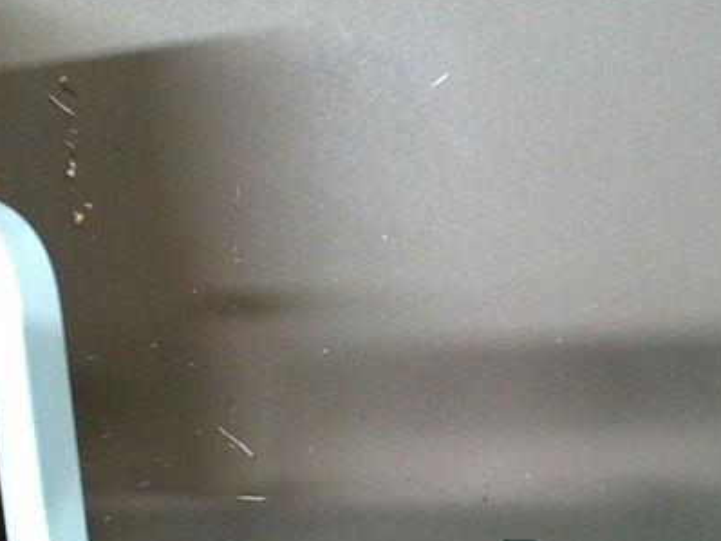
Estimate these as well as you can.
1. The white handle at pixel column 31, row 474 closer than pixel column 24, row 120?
yes
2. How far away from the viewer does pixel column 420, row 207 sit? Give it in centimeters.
24.4 centimeters
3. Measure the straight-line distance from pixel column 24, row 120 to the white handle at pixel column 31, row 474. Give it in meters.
0.196 meters
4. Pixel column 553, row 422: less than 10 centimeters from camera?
no
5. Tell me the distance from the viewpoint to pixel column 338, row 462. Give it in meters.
0.257 meters
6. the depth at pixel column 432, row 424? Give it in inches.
9.9 inches
